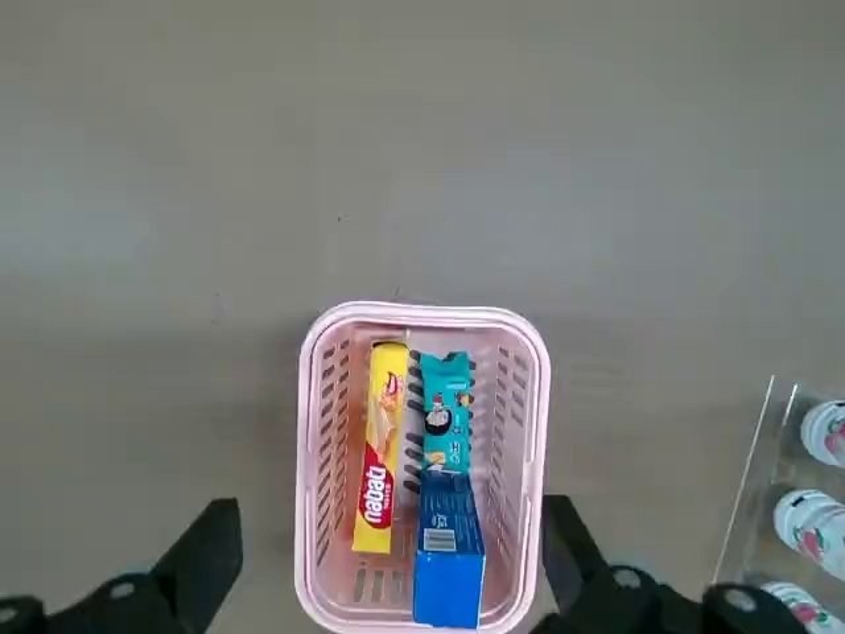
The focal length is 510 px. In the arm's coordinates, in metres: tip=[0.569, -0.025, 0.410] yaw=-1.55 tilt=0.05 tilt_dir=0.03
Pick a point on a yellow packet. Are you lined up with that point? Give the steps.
Yellow packet: pixel (388, 359)
Spot straight below the gripper: (418, 347)
Offset right in the picture ~ -0.025 m
Offset up in the picture ~ 0.000 m
Picture right, in the arm's axes = (cos(yaw), sin(yaw)) = (cos(-1.55), sin(-1.55)) = (0.021, -1.000)
Picture up, in the arm's axes = (-sin(yaw), cos(yaw)) = (1.000, 0.021)
Move = offset right * picture right + offset up * picture up = -0.025 * (0.021, -1.000) + 0.000 * (1.000, 0.021) = (-0.001, 0.025) m
New position = tip + move = (0.569, -0.025) + (-0.001, 0.025) = (0.568, 0.000) m
Length of the move = sqrt((-0.001)**2 + 0.025**2) = 0.025 m
Lined up (within 0.02 m)? 0.025 >= 0.02, so no
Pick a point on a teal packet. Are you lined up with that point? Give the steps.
Teal packet: pixel (444, 375)
Spot straight below the gripper: (418, 347)
Offset right in the picture ~ 0.027 m
Offset up in the picture ~ -0.027 m
Picture right, in the arm's axes = (cos(yaw), sin(yaw)) = (cos(-1.55), sin(-1.55)) = (0.021, -1.000)
Picture up, in the arm's axes = (-sin(yaw), cos(yaw)) = (1.000, 0.021)
Move = offset right * picture right + offset up * picture up = 0.027 * (0.021, -1.000) + (-0.027) * (1.000, 0.021) = (-0.026, -0.028) m
New position = tip + move = (0.569, -0.025) + (-0.026, -0.028) = (0.543, -0.053) m
Length of the move = sqrt((-0.026)**2 + (-0.028)**2) = 0.038 m
Lined up (within 0.02 m)? 0.038 >= 0.02, so no
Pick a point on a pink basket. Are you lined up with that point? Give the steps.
Pink basket: pixel (350, 591)
Spot straight below the gripper: (418, 347)
Offset right in the picture ~ -0.060 m
Offset up in the picture ~ -0.208 m
Picture right, in the arm's axes = (cos(yaw), sin(yaw)) = (cos(-1.55), sin(-1.55)) = (0.021, -1.000)
Picture up, in the arm's axes = (-sin(yaw), cos(yaw)) = (1.000, 0.021)
Move = offset right * picture right + offset up * picture up = -0.060 * (0.021, -1.000) + (-0.208) * (1.000, 0.021) = (-0.209, 0.056) m
New position = tip + move = (0.569, -0.025) + (-0.209, 0.056) = (0.360, 0.031) m
Length of the move = sqrt((-0.209)**2 + 0.056**2) = 0.216 m
Lined up (within 0.02 m)? 0.216 >= 0.02, so no
